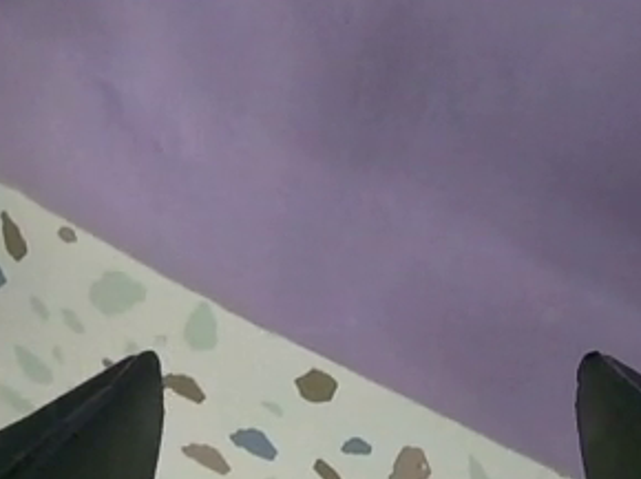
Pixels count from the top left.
Tell me the distance between the camera and the surface at (224, 268). Answer in a sentence.
In this image, the depth of the surface at (224, 268) is roughly 27.5 cm.
When you look at this photo, can you tell me which of the two, the surface at (127, 369) or the surface at (135, 113), is positioned farther away from the camera that took it? Answer in a sentence.
Comparing the surface at (135, 113) and the surface at (127, 369), the more distant object is the surface at (135, 113).
How far away from the viewer does the surface at (18, 281) sit? Answer in a sentence.
The surface at (18, 281) lies at roughly 33.0 cm from the camera.
If you measured straight from the surface at (398, 109) to the surface at (127, 369) with a ruler, what would you get? Answer in a sentence.
The real-world distance between the surface at (398, 109) and the surface at (127, 369) is approximately 11.3 cm.
Give the depth of the surface at (398, 109) relative to the camera. Answer in a sentence.
In camera coordinates, the surface at (398, 109) has a depth of 22.1 cm.
